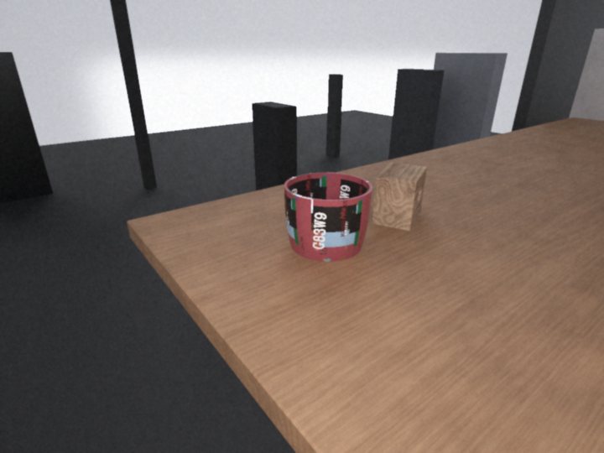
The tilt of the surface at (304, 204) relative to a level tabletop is 90 deg.
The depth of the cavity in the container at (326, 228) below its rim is 77 mm.
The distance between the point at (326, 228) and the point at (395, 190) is 143 mm.
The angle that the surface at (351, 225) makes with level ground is 87 deg.
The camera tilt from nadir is 65 deg.
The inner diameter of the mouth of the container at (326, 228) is 99 mm.
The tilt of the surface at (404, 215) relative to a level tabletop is 90 deg.
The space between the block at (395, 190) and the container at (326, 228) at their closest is 42 mm.
